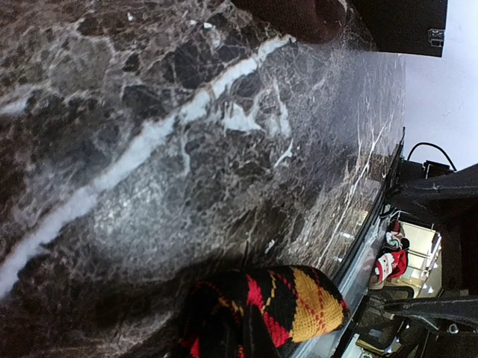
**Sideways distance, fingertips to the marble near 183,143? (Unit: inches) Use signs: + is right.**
-0.6

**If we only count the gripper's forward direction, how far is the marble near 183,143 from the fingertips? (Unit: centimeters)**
0.7

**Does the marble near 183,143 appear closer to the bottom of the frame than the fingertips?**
no

